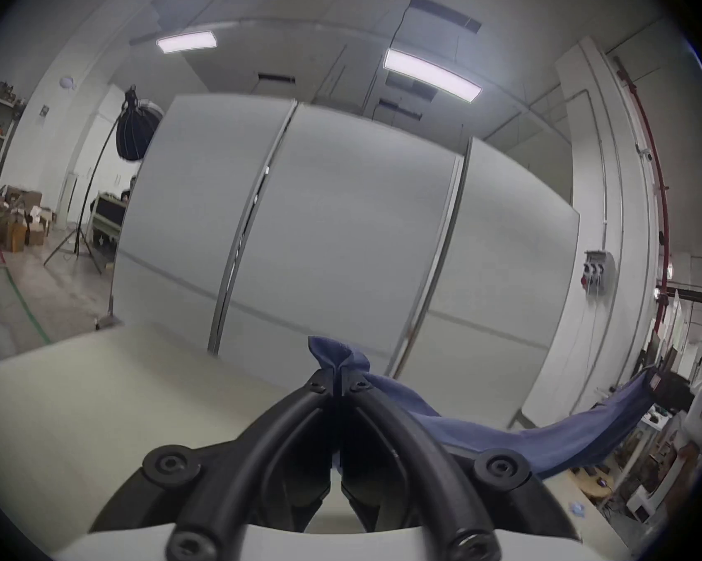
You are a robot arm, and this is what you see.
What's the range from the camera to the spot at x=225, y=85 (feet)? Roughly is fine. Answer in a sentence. The camera is separated from the spot at x=225, y=85 by 17 ft.
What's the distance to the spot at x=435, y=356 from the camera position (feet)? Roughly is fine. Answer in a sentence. Looking through the camera, the spot at x=435, y=356 is about 4 ft away.
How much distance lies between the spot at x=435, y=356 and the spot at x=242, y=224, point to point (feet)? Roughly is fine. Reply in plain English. Straight-line distance, the spot at x=435, y=356 to the spot at x=242, y=224: 4 ft.
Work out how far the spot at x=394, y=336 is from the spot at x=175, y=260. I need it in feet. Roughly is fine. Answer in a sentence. The vector from the spot at x=394, y=336 to the spot at x=175, y=260 has a length of 4 ft.
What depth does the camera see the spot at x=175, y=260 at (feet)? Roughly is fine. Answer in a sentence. Measured from the camera, the spot at x=175, y=260 is 4 ft away.
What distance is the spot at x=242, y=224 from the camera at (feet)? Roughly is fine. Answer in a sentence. From the viewpoint of this photo, the spot at x=242, y=224 is 4 ft away.
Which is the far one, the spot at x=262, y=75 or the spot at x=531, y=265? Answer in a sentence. Given the spot at x=262, y=75 and the spot at x=531, y=265, the farther one from the lens is the spot at x=262, y=75.
